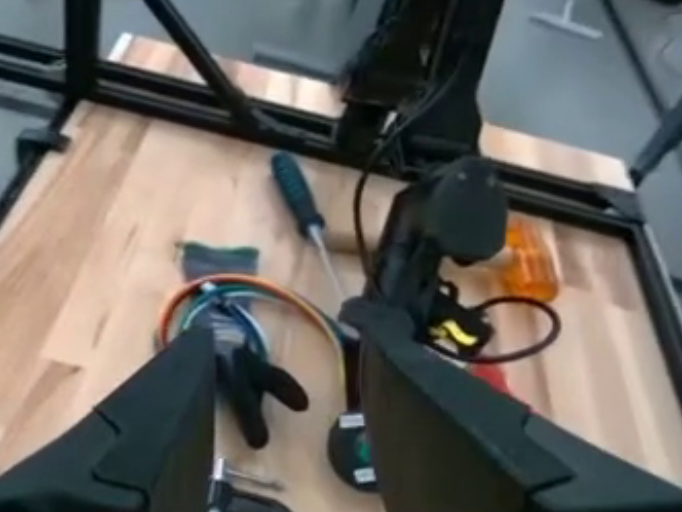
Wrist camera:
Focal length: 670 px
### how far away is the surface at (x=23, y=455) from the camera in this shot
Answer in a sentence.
From where the picture was taken, the surface at (x=23, y=455) is about 496mm away.

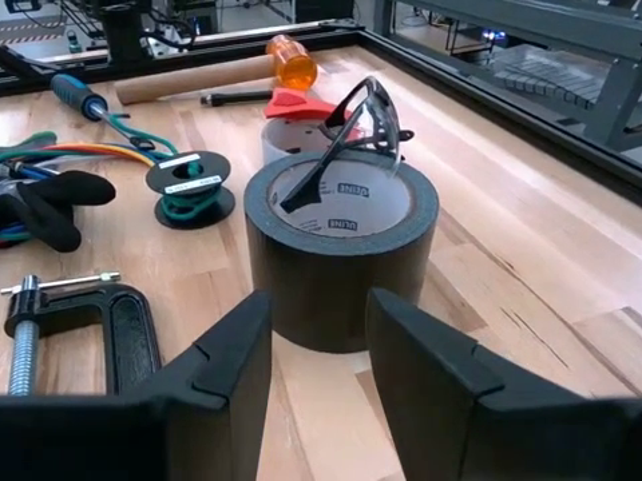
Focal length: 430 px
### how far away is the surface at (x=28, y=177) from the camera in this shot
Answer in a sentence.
From where the picture was taken, the surface at (x=28, y=177) is about 363mm away.

